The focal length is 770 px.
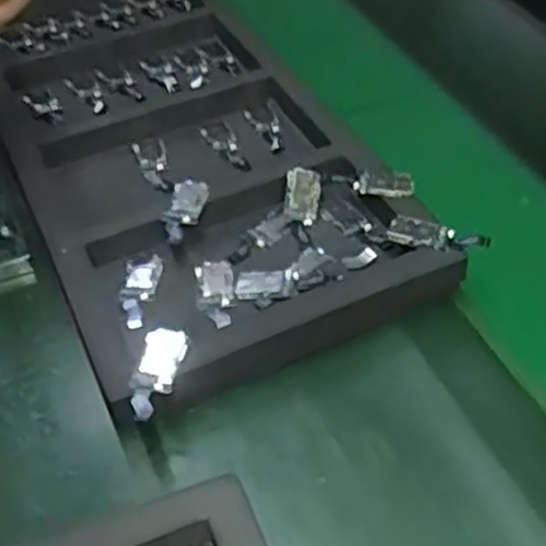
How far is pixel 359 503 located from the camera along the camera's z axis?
0.37 metres

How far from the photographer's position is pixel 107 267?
48.9 cm

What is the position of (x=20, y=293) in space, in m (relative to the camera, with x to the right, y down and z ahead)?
(-0.160, 0.013, 0.497)

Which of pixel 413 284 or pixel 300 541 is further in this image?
pixel 413 284

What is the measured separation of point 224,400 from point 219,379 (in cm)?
1.3

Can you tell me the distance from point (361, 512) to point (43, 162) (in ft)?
1.14

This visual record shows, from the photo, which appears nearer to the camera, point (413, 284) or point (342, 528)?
point (342, 528)

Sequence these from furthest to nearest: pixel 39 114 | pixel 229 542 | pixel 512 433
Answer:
pixel 39 114, pixel 512 433, pixel 229 542

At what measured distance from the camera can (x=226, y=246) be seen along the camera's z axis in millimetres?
495

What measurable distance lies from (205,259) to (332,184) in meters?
0.10

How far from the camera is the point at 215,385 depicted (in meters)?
0.42

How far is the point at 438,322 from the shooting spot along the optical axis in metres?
0.44

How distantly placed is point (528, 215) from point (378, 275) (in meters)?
0.16

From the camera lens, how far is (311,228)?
0.51m

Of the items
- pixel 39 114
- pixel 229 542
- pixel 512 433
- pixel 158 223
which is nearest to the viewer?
pixel 229 542

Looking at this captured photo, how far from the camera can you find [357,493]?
371 millimetres

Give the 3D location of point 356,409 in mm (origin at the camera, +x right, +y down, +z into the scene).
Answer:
(45, 74, 409)

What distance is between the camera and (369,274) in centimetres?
45.2

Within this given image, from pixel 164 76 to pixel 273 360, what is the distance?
31.9cm

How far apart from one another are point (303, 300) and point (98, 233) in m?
0.14

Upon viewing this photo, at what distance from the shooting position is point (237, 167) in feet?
1.83

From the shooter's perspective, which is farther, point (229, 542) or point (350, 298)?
point (350, 298)

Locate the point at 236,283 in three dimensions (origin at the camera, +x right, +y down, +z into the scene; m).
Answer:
(-0.022, 0.006, 0.472)
